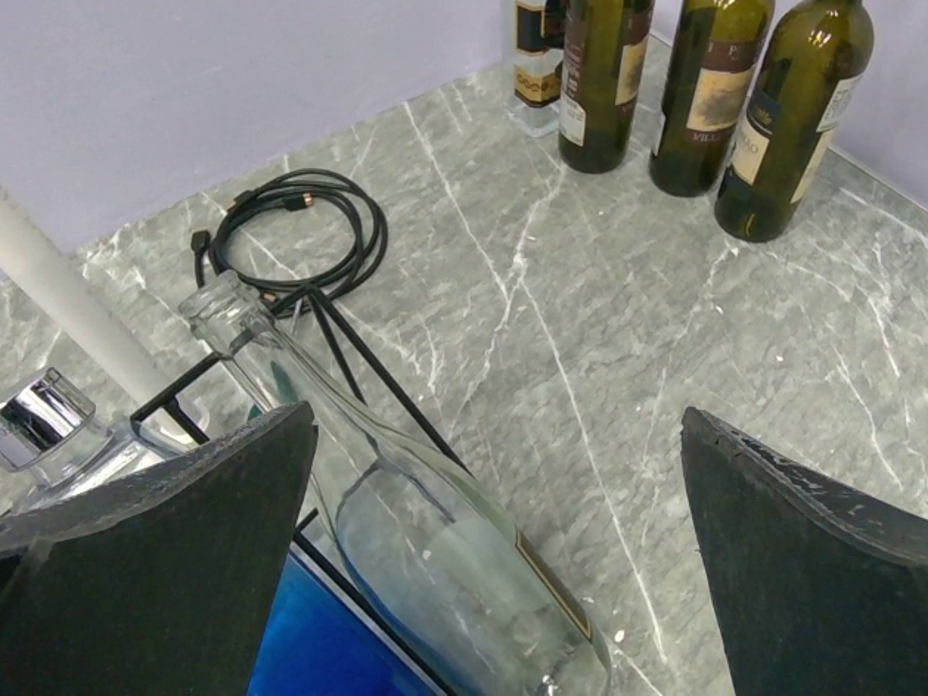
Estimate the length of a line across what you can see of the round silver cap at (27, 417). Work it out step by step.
Physical span ≈ 2.3 cm
Opposite edges: (9, 393), (50, 449)
Apparent span = √((50 - 9)² + (449 - 393)²) = 69 px
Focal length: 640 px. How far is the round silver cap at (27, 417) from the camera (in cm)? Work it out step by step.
Distance from the camera = focal length · physical span / apparent span = 640 · 2.3 / 69 = 21.3 cm
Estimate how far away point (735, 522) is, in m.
0.112
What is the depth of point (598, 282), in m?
0.585
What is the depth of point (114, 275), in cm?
58.4
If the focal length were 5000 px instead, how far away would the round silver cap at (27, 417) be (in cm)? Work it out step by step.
Distance from the camera = focal length · physical span / apparent span = 5000 · 2.3 / 69 = 166.7 cm
